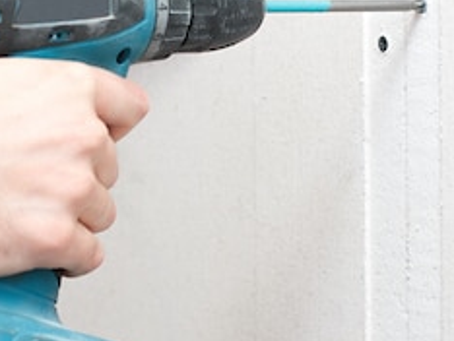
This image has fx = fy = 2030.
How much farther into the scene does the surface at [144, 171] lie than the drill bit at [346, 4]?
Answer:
About 19.4 centimetres
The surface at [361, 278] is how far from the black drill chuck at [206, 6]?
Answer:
About 19.1 centimetres
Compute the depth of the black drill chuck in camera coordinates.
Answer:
About 101.7 centimetres
